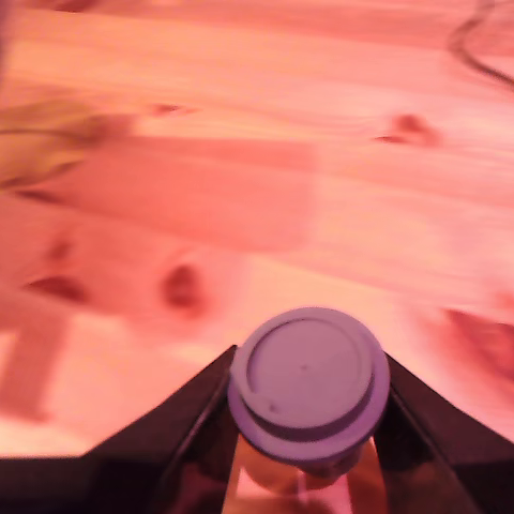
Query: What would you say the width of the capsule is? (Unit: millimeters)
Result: about 34 mm
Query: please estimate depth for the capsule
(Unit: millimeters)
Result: about 100 mm
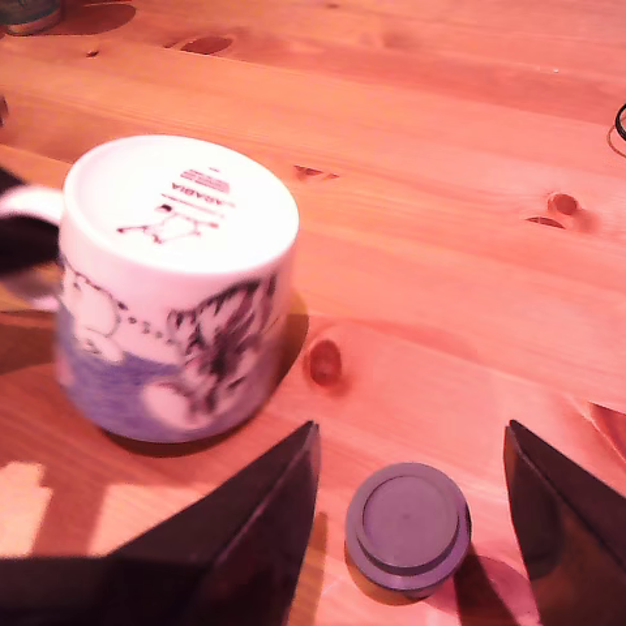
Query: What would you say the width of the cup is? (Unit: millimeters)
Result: about 92 mm
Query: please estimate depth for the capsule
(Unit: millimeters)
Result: about 172 mm
